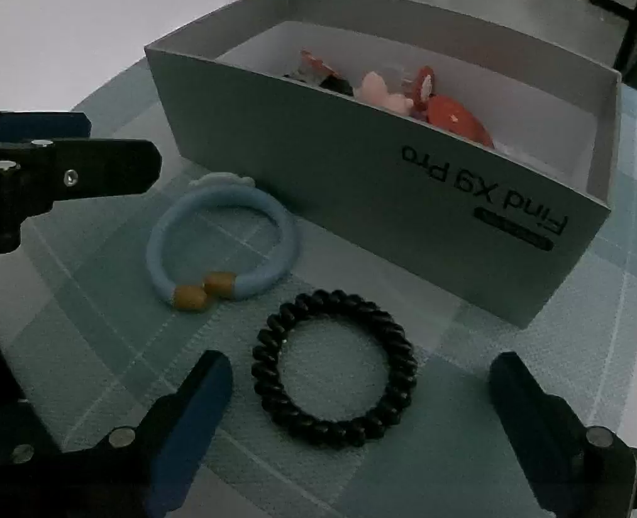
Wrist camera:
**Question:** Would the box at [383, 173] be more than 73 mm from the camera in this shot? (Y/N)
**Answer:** Y

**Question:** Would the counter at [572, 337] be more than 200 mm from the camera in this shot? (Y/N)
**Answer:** N

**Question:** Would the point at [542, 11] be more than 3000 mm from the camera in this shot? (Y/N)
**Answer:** N

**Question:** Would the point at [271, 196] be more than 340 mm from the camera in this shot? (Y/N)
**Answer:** N

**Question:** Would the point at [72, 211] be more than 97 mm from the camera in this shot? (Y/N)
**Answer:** Y

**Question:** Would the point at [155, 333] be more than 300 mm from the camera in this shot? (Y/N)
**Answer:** N

